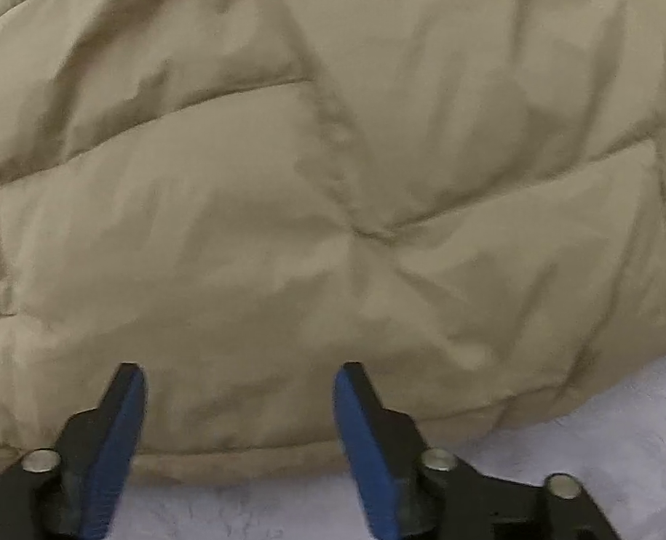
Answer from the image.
point (382, 239) depth: 13 centimeters
range to point (505, 82): 11 centimeters
distance from camera to point (254, 200): 12 centimeters
Distance (point (254, 200), point (52, 121)): 8 centimeters
point (121, 333) depth value: 13 centimeters
distance between point (382, 239) and point (200, 189): 5 centimeters
point (135, 22) z-depth: 12 centimeters
